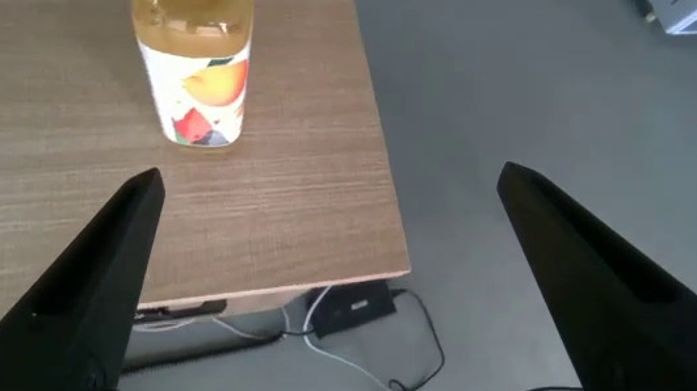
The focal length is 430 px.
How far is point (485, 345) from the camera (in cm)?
114.9
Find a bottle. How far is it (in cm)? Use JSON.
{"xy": [193, 0], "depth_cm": 20.4}
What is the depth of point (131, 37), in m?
0.367
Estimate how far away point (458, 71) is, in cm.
146.0
